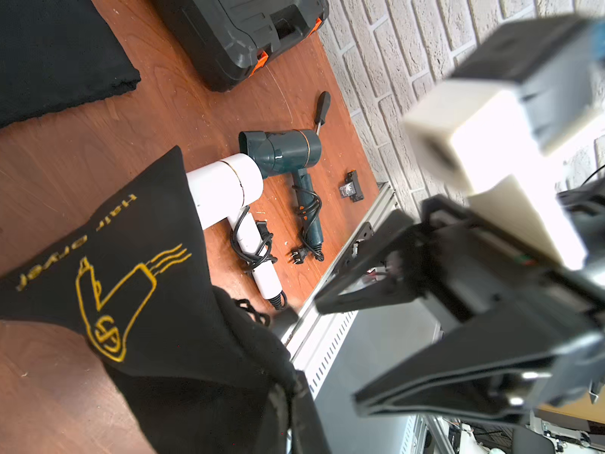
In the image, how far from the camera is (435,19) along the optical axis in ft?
1.889

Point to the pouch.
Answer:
(138, 282)

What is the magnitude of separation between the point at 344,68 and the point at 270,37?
0.383 metres

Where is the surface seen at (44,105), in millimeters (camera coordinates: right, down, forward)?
(-243, -107, 230)

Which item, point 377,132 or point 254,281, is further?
point 377,132

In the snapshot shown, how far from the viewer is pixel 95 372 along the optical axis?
0.235m

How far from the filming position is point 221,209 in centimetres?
30.2

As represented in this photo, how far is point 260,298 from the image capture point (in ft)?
1.287

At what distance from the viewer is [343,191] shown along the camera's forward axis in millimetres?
611

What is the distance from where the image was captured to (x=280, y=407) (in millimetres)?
73

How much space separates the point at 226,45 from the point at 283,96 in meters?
0.187

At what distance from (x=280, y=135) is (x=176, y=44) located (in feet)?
0.600

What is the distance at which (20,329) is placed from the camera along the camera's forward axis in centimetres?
20.3

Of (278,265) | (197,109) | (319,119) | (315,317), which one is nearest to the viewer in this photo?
(197,109)

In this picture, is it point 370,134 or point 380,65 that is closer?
point 380,65

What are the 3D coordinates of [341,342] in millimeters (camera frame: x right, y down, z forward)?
(77, 220, 514)

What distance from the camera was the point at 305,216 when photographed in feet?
1.537

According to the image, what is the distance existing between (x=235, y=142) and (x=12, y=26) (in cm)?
24.3
